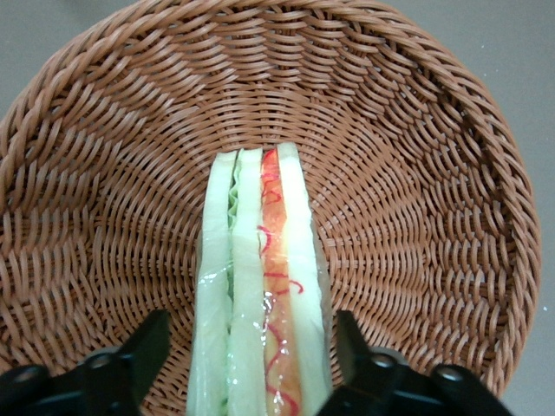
Question: image from the wrist: is it up or down to get on the basket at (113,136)
Answer: up

Question: How far must the jaws travel forward to reach the level of the basket?
Answer: 4.5 cm

Question: I'm aiming for the basket: left or right from here?
Answer: left

